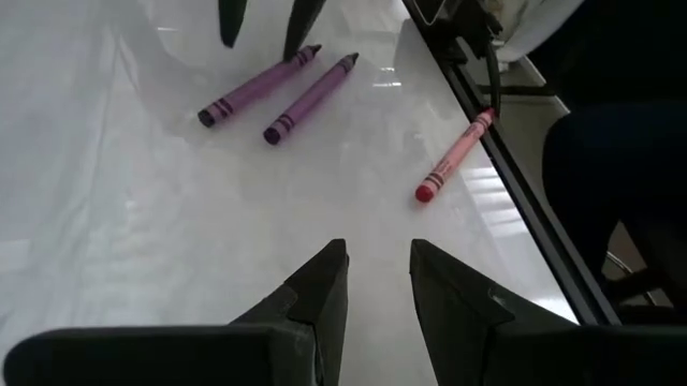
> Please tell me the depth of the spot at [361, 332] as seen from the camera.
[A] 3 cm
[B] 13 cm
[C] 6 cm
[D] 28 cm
B
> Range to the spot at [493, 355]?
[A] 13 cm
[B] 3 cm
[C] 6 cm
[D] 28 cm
C
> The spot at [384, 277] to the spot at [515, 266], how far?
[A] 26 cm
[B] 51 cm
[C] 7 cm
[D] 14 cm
C
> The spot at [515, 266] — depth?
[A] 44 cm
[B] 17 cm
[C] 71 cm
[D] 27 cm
B
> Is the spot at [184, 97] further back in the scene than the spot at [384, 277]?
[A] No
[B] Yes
B
